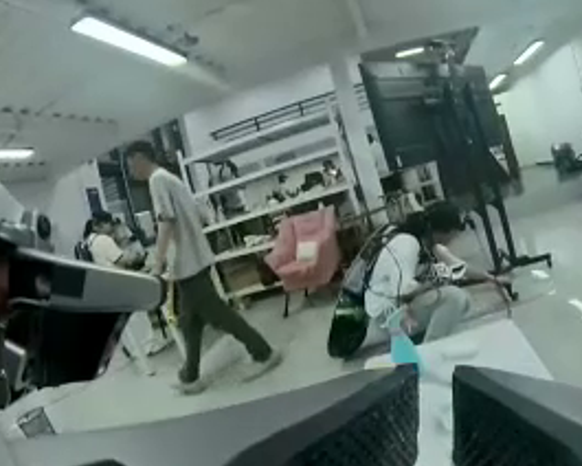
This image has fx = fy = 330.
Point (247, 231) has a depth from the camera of 435.4 centimetres.
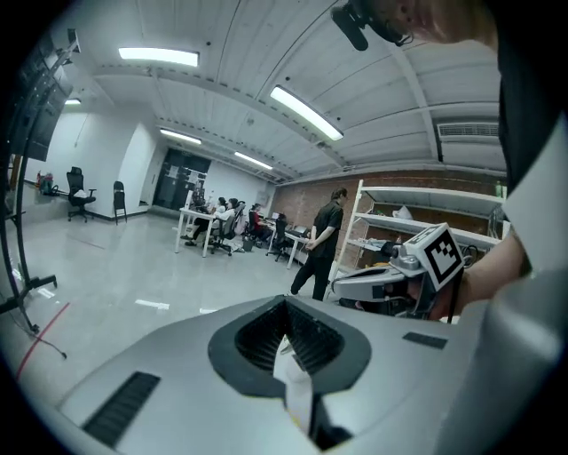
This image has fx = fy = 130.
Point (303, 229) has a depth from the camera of 332.3 centimetres.
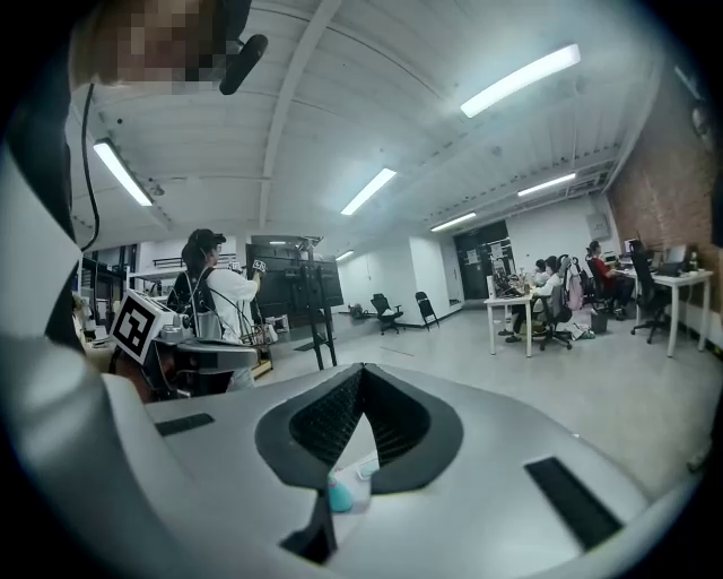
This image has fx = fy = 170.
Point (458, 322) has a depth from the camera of 386.0 centimetres.
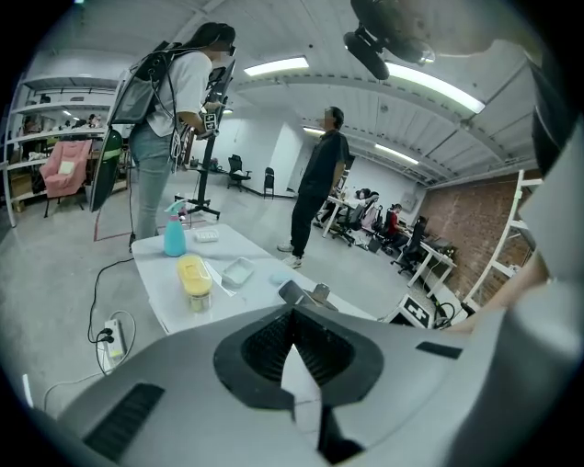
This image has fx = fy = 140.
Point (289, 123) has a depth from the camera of 362.6 centimetres.
